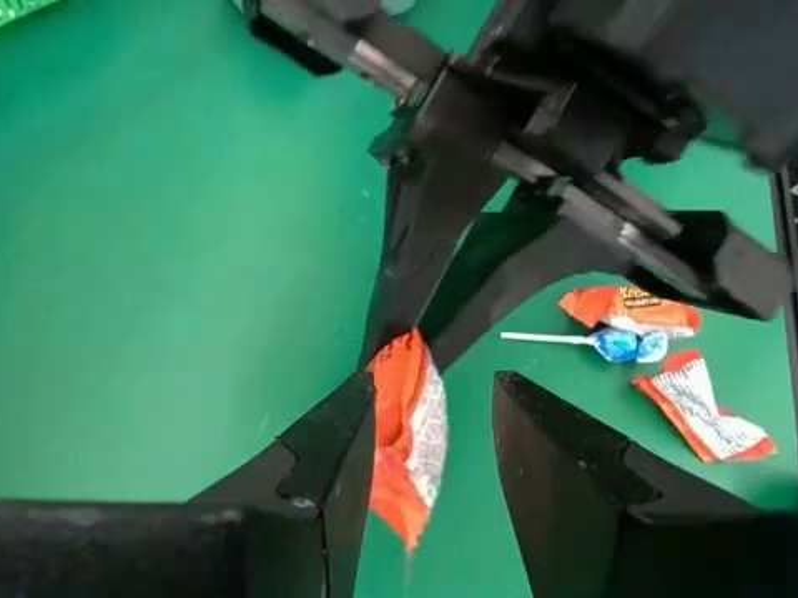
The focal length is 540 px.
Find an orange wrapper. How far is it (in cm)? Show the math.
Location: (632, 309)
Edge pixels: (561, 299), (701, 319)
Apparent size = √((701 - 561)² + (319 - 299)²) = 141 px
Real size ≈ 7.9 cm
Depth = focal length · real size / apparent size = 540 · 7.9 / 141 = 30.3 cm
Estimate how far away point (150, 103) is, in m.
0.327
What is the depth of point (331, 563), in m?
0.063
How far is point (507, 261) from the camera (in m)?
0.156
